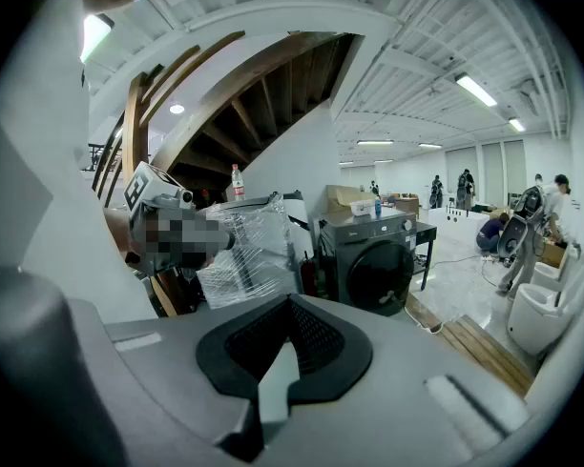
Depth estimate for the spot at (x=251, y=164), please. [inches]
77.5 in

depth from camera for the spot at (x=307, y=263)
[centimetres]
133.4 cm

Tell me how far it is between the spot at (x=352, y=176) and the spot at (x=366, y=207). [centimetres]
631.1 cm

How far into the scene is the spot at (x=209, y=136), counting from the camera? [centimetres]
87.9 cm

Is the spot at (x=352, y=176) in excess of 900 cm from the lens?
No

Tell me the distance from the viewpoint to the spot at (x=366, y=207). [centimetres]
97.6 cm

